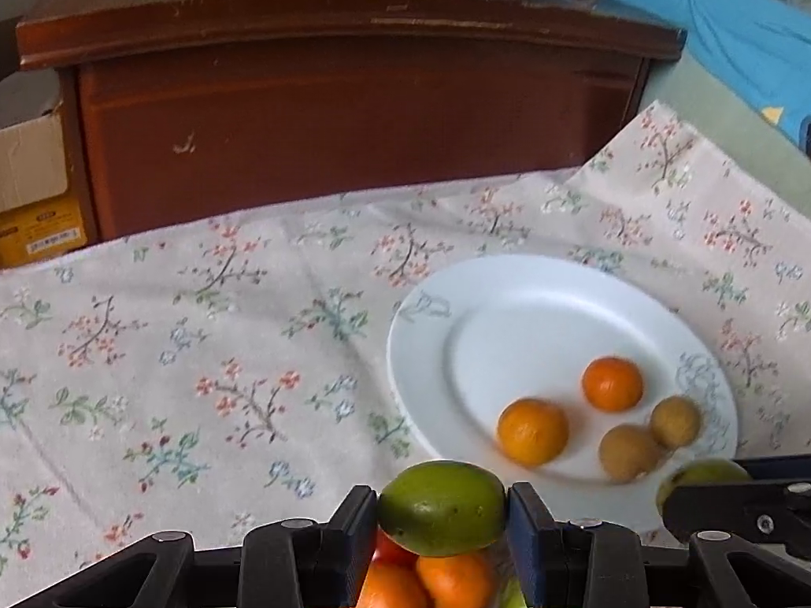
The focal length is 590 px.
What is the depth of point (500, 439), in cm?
27.4
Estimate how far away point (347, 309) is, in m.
0.347
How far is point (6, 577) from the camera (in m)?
0.189
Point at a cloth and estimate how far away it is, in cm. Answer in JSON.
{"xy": [193, 379], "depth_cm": 29.0}
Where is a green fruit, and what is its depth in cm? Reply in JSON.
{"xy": [442, 507], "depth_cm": 14.2}
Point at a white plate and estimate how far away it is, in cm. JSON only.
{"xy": [490, 333], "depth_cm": 34.5}
